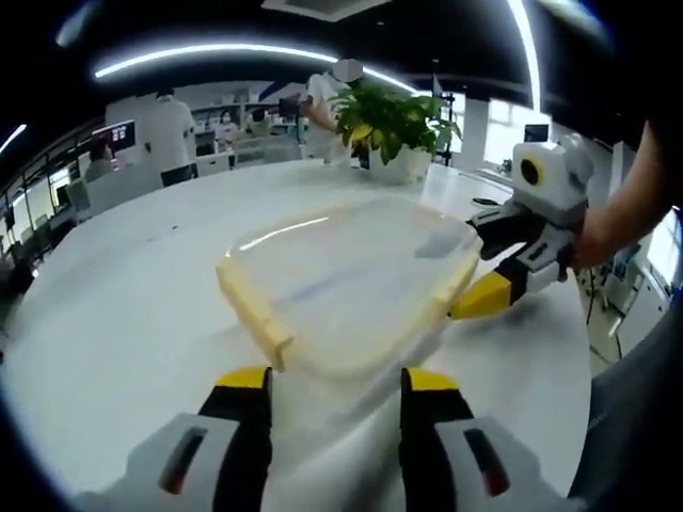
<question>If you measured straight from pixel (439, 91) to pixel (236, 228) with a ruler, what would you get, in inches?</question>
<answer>85.3in.</answer>
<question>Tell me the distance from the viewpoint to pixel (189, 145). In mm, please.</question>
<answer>1832mm.</answer>
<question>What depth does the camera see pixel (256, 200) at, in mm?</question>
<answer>442mm.</answer>
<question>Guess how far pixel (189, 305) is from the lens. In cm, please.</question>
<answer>17.3cm.</answer>
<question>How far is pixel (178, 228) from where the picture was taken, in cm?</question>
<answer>31.9cm.</answer>
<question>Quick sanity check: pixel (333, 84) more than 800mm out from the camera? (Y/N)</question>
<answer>Y.</answer>
